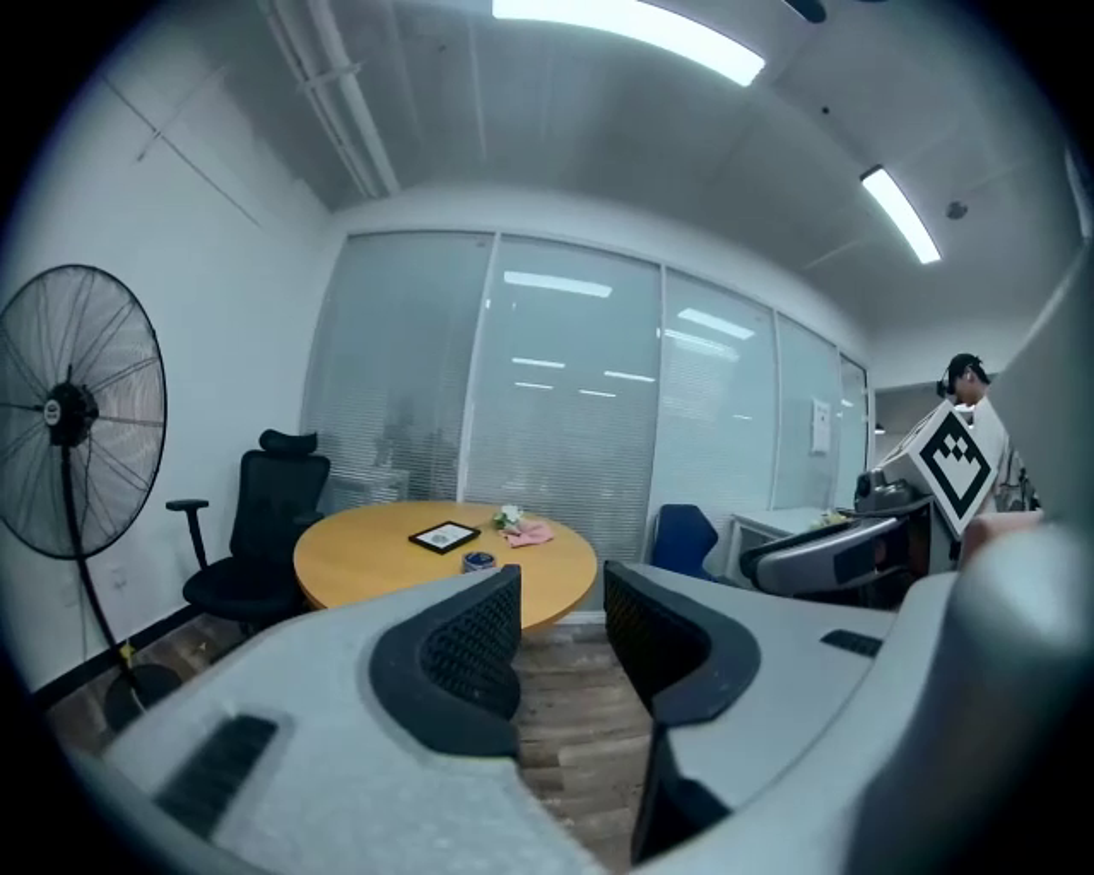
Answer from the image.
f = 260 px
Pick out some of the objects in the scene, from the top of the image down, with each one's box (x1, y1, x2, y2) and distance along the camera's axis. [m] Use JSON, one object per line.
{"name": "blue chair", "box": [651, 504, 718, 581], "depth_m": 1.326}
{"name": "white desk", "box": [725, 508, 827, 590], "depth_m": 1.341}
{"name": "black framed picture", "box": [409, 521, 480, 554], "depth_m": 0.792}
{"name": "pink cloth", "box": [503, 521, 554, 547], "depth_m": 0.926}
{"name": "blue tape roll", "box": [463, 552, 496, 573], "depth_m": 0.624}

